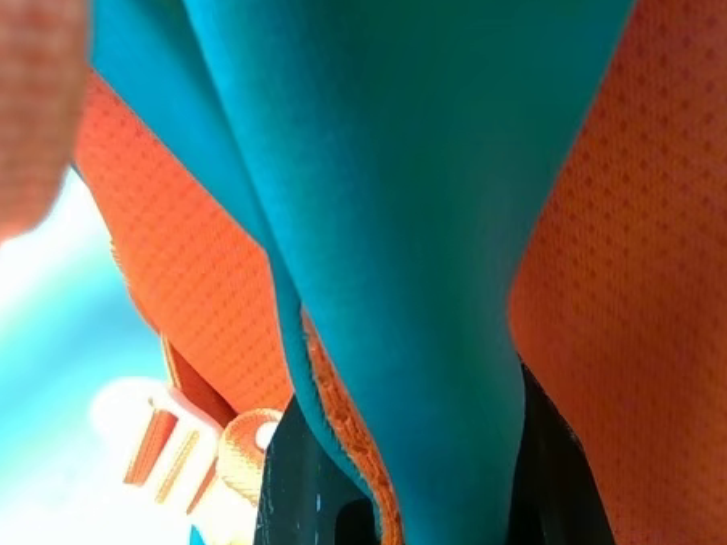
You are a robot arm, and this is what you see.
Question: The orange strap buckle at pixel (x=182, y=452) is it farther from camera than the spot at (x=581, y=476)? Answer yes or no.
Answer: yes

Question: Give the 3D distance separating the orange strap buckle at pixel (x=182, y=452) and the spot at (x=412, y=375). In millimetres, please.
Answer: approx. 104 mm

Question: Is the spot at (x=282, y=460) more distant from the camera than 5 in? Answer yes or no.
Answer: no

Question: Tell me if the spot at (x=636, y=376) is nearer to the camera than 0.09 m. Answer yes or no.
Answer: no

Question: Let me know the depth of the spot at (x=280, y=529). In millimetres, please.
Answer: approx. 76 mm

